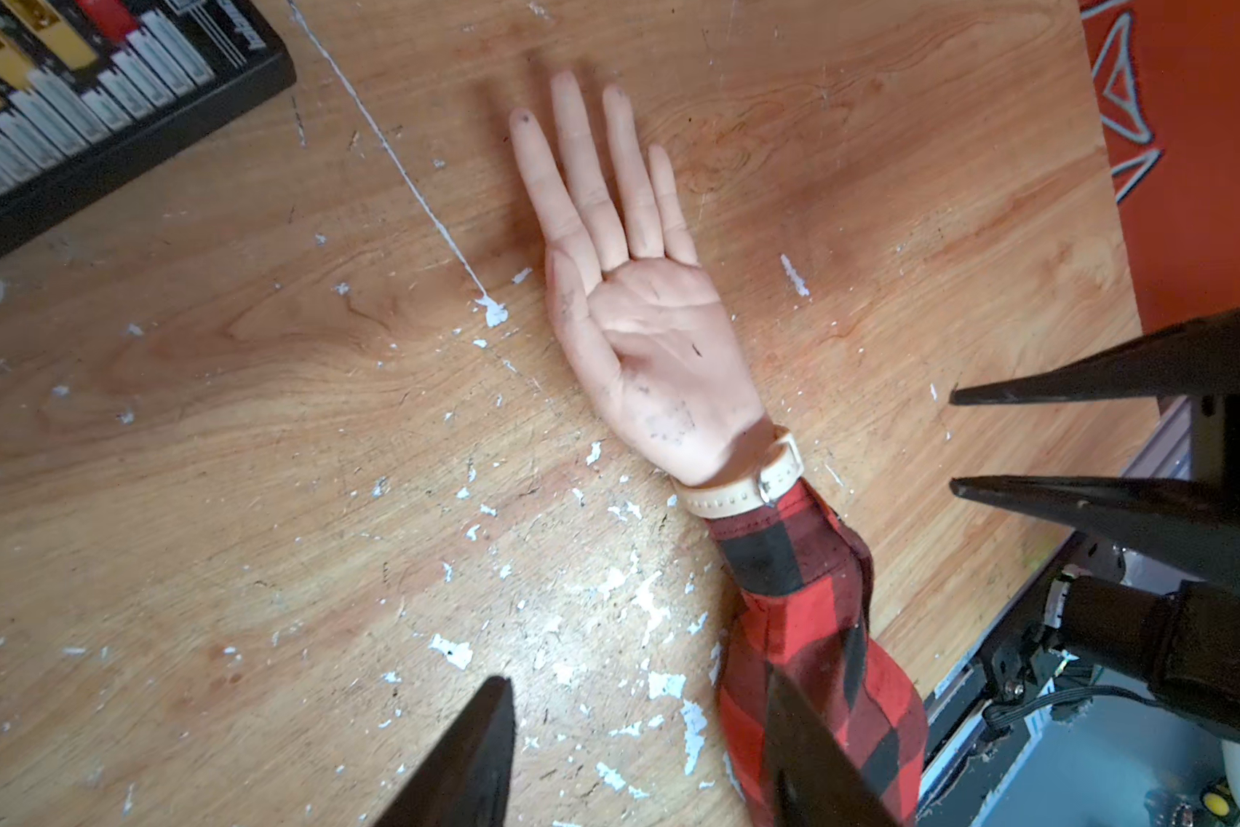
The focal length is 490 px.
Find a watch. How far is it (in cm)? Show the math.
Location: (717, 501)
Edges: (691, 512), (800, 452)
Apparent size = √((800 − 691)² + (512 − 452)²) = 124 px
Real size ≈ 5.8 cm
Depth = focal length × real size / apparent size = 490 × 5.8 / 124 = 22.9 cm
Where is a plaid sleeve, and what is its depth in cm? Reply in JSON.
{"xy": [800, 559], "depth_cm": 22.7}
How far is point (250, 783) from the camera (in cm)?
18.5
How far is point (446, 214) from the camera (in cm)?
20.7
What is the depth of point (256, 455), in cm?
18.2
